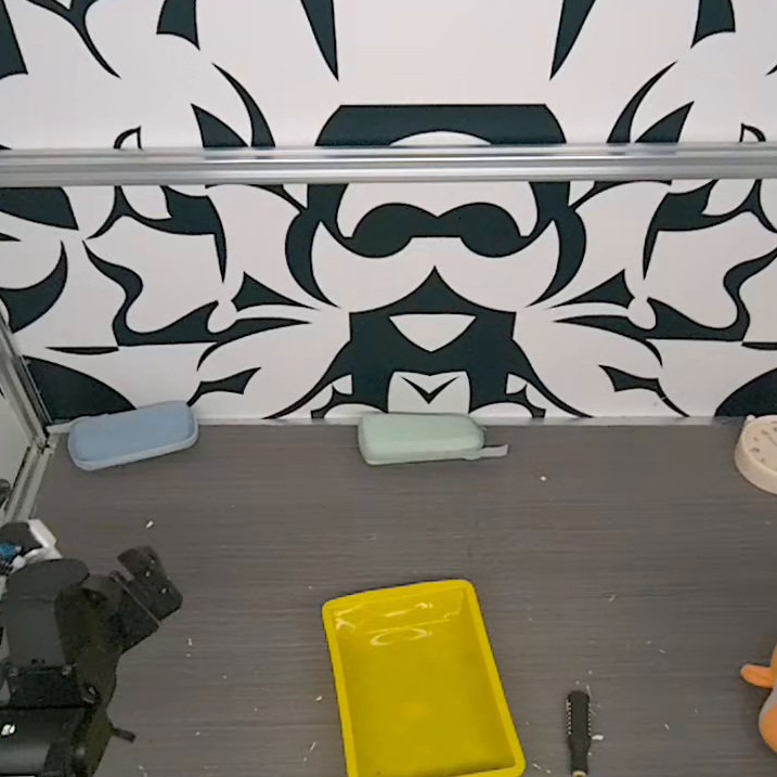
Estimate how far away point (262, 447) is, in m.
1.242
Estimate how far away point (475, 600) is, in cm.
95.8
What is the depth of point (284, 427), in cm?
124.7
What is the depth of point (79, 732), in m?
0.559
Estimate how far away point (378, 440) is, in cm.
117.6
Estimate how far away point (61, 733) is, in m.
0.540
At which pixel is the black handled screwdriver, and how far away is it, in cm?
(577, 712), 92.3 cm
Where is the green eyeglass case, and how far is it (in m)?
(383, 440), 1.171 m
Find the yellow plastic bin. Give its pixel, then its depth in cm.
(424, 717), 93.0 cm
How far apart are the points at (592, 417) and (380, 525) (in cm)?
40.0
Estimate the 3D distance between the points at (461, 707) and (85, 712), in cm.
47.9
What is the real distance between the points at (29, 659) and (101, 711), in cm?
6.2
